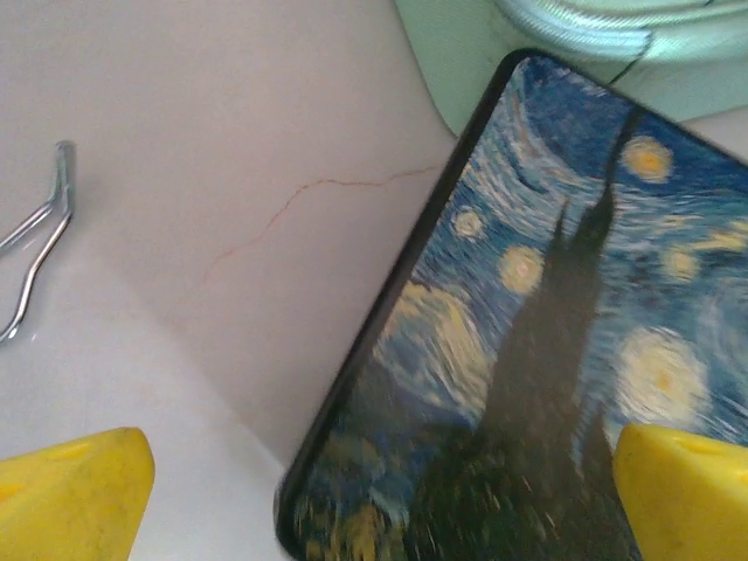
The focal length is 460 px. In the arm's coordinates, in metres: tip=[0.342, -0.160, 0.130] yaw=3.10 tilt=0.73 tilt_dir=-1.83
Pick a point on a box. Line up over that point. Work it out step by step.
Box: pixel (537, 352)
Where the gripper would land: (367, 442)
Error right in the image: about 0.048 m
Error up in the image: about 0.022 m
Image right, in the arm's axes = (cos(yaw), sin(yaw)) = (cos(3.10), sin(3.10)) = (-0.999, 0.042)
Image up, in the arm's axes = (-sin(yaw), cos(yaw)) = (-0.042, -0.999)
Move = error right * image right + error up * image up = 0.048 * (-0.999, 0.042) + 0.022 * (-0.042, -0.999) = (-0.049, -0.020) m
New position = tip + move = (0.342, -0.160) + (-0.049, -0.020) = (0.293, -0.180) m
Length of the move = sqrt((-0.049)^2 + (-0.020)^2) = 0.053 m
Lined up before the move (within 0.02 m)? 0.053 >= 0.02, so no
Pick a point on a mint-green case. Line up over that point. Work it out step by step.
Mint-green case: pixel (561, 35)
Where the gripper would land: (367, 442)
Error right in the image: about 0.071 m
Error up in the image: about 0.132 m
Image right, in the arm's axes = (cos(yaw), sin(yaw)) = (cos(3.10), sin(3.10)) = (-0.999, 0.042)
Image up, in the arm's axes = (-sin(yaw), cos(yaw)) = (-0.042, -0.999)
Move = error right * image right + error up * image up = 0.071 * (-0.999, 0.042) + 0.132 * (-0.042, -0.999) = (-0.076, -0.129) m
New position = tip + move = (0.342, -0.160) + (-0.076, -0.129) = (0.266, -0.289) m
Length of the move = sqrt((-0.076)^2 + (-0.129)^2) = 0.150 m
Lined up before the move (within 0.02 m)? 0.150 >= 0.02, so no
